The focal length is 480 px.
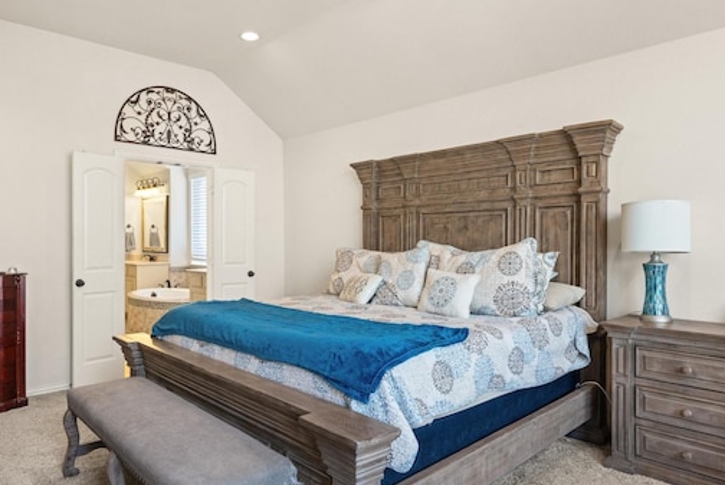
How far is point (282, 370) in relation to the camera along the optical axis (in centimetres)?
203

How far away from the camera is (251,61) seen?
4.60 metres

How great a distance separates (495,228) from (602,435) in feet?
5.08

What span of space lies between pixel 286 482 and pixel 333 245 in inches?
142

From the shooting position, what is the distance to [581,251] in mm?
3298

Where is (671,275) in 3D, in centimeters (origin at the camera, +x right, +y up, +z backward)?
(188, -20, -307)

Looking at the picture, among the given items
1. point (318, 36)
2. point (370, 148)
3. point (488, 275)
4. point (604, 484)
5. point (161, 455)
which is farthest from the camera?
point (370, 148)

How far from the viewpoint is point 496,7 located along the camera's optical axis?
3.23m

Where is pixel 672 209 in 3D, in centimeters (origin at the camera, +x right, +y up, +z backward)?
(167, 18, -272)

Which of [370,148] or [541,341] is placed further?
[370,148]

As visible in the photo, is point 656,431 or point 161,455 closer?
point 161,455

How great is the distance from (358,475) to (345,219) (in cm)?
369

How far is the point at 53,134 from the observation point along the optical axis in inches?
155

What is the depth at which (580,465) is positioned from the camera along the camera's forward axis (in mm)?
2791

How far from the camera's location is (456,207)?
4.01 m

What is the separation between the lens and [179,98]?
15.5ft

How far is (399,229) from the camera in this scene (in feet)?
14.5

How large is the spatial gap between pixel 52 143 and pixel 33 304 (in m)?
1.38

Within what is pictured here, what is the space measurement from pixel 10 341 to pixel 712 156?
4.88 metres

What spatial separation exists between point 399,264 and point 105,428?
7.31 feet

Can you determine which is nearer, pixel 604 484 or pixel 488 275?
pixel 604 484

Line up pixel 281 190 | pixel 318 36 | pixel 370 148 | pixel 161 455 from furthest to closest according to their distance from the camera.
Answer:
pixel 281 190, pixel 370 148, pixel 318 36, pixel 161 455

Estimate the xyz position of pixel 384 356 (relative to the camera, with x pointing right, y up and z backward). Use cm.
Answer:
(8, -42, -178)
